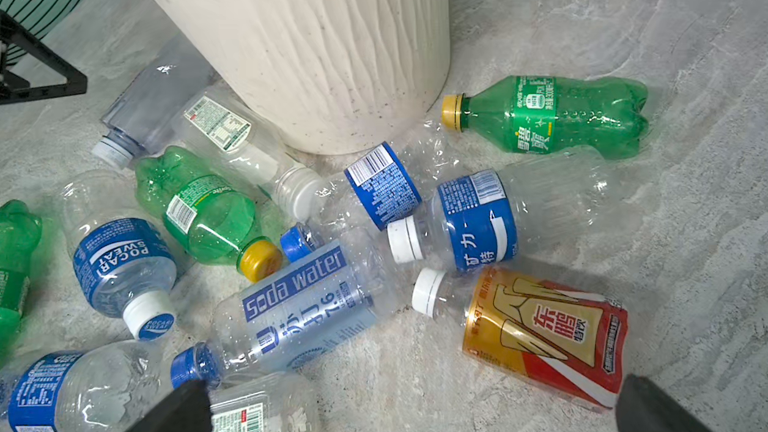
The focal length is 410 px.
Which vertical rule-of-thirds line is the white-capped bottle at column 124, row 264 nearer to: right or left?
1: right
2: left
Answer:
2: left
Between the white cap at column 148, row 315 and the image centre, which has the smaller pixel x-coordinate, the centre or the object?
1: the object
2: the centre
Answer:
1: the object
